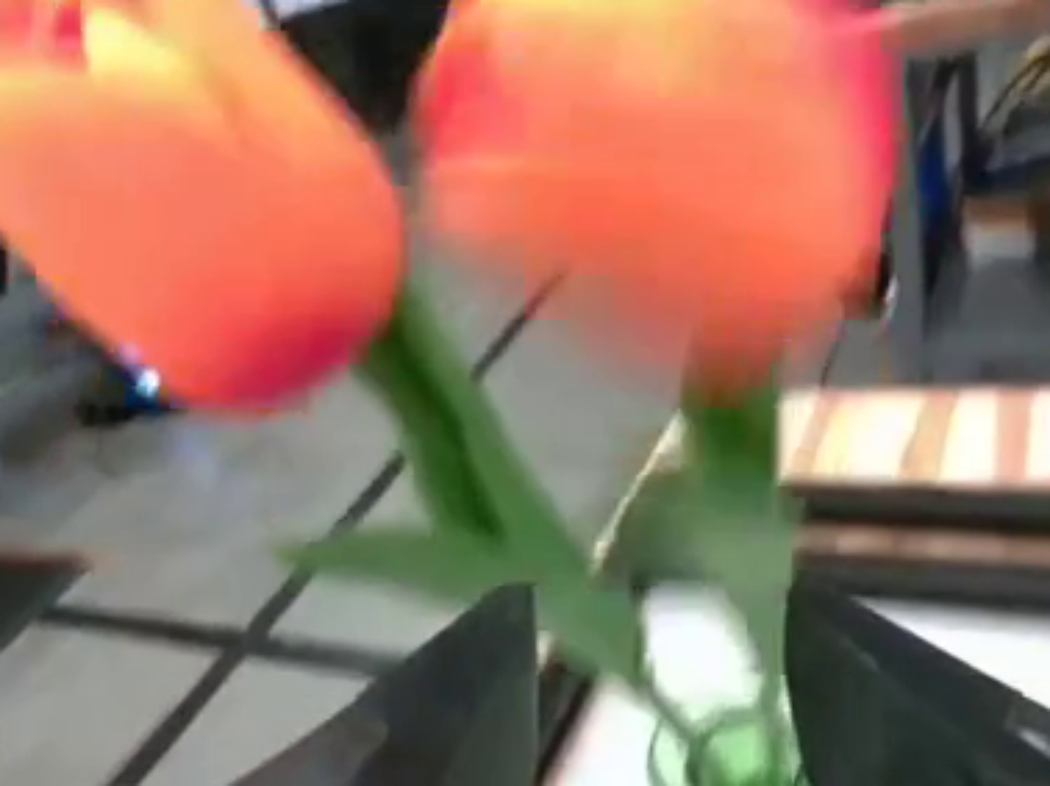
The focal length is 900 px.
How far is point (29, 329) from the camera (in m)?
3.01
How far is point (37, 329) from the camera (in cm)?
307.0
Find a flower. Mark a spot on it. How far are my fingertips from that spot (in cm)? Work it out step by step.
Where the fingertips would meet: at (661, 630), depth ≈ 11.0 cm
Flower: at (184, 187), depth ≈ 7.9 cm
Ahead = object depth - fingertip depth = 7.9 - 11.0 = -3.1 cm
Right of the fingertips ≈ -4.5 cm
Down from the fingertips ≈ -4.4 cm
Straight-line distance = √(ahead² + right² + down²) = √((-3.1)² + (-4.5)² + (-4.4)²) = 7.0 cm
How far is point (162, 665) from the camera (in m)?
2.02
